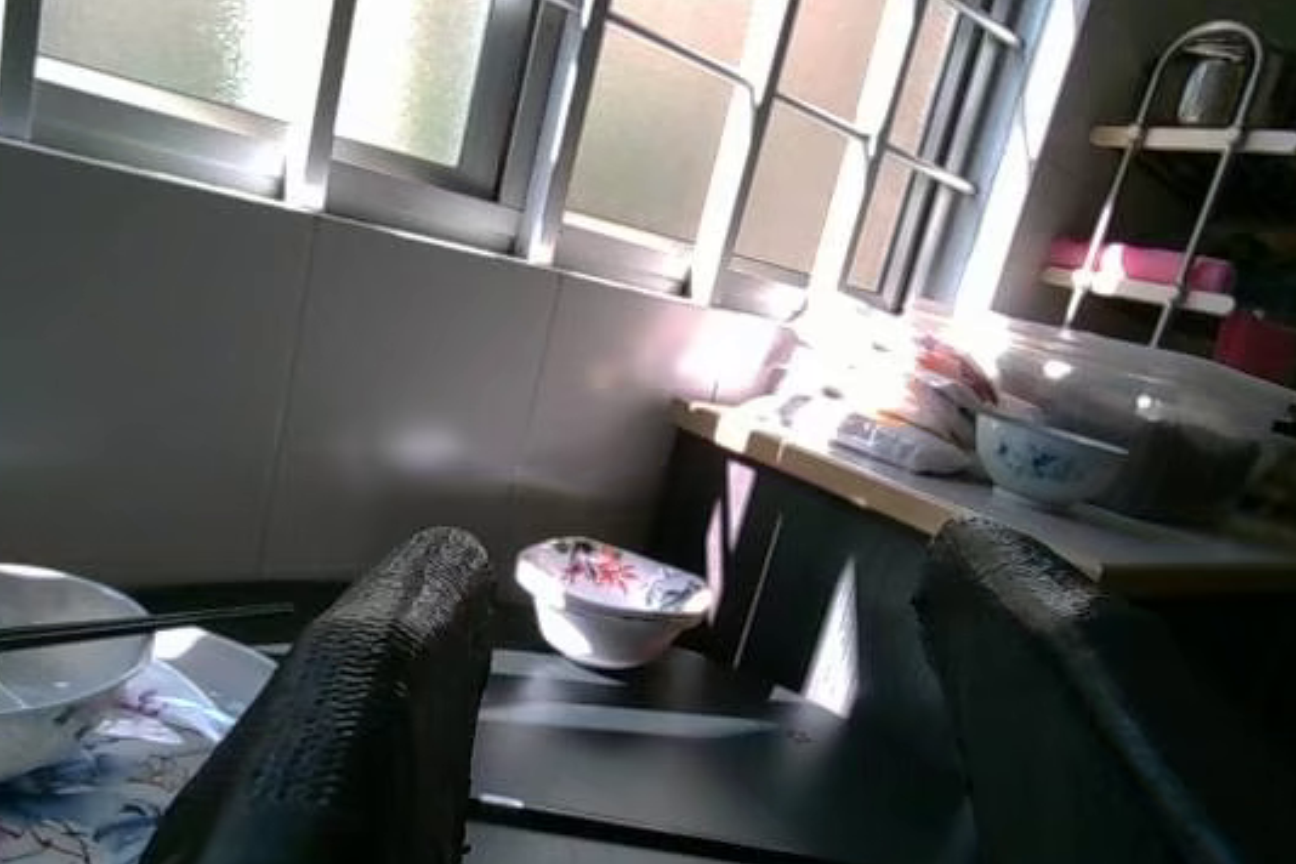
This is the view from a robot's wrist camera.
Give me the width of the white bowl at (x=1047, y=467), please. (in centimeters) 5.8
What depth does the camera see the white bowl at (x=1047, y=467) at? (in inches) 29.5
